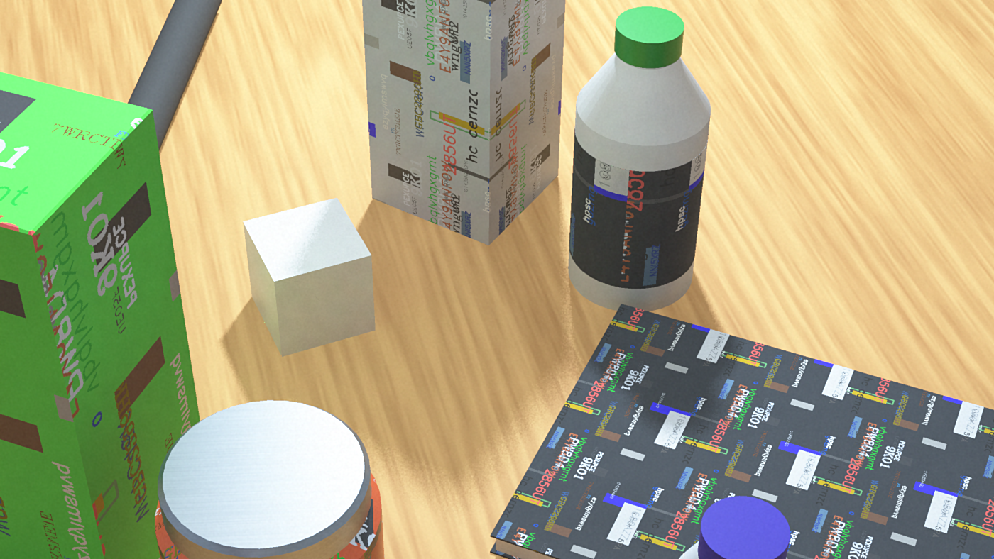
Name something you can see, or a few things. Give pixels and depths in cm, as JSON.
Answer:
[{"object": "bottle", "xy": [638, 168], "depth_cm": 74.2}]

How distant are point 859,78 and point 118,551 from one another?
521 millimetres

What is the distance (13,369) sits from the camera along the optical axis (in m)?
0.569

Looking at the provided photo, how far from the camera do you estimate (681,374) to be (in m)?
0.750

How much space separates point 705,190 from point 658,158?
0.451ft

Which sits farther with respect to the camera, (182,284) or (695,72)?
(695,72)

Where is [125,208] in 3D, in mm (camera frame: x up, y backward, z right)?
(24, -571, -127)

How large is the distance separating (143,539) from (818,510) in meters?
0.273

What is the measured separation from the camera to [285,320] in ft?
2.490

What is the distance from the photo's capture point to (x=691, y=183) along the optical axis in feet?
2.488

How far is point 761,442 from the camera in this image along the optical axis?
28.27 inches

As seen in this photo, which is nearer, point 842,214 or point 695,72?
point 842,214

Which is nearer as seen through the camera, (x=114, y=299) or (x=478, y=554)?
(x=114, y=299)

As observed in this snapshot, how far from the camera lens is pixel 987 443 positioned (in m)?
0.719

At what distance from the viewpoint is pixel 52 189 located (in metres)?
0.537

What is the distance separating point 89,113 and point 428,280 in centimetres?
27.2

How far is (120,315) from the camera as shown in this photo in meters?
0.587

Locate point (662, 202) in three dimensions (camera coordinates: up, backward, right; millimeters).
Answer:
(35, -755, 75)
